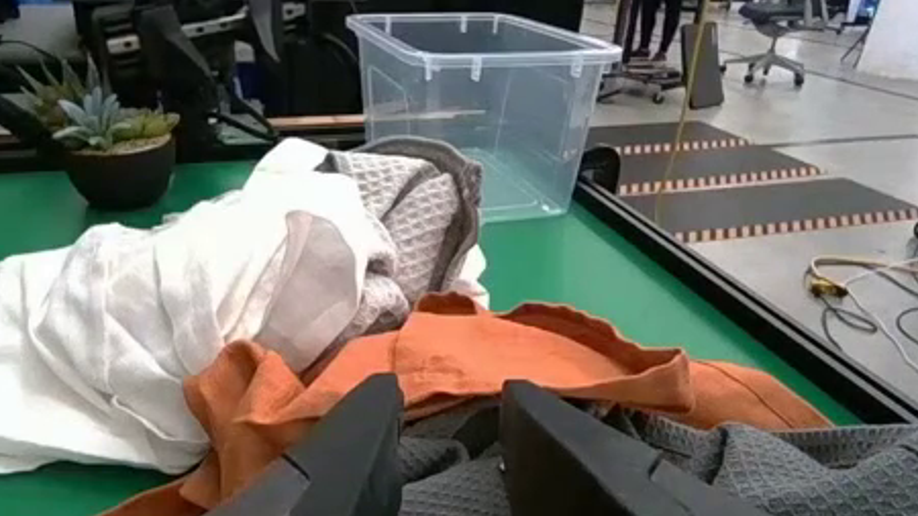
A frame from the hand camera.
Prompt: Distance, please: fingertips to the dark grey waffle towel @ [865, 476]. Report lengths in metres.
Response: Estimated at 0.135 m.

Prompt: By how much should the gripper move forward to bring its tips level with the white cloth @ [19, 374] in metres?
Response: 0.210 m or so.

Prompt: How far sideways must you move the gripper to be aligned with the white cloth @ [19, 374] in metres?
Response: 0.205 m to the left or so.

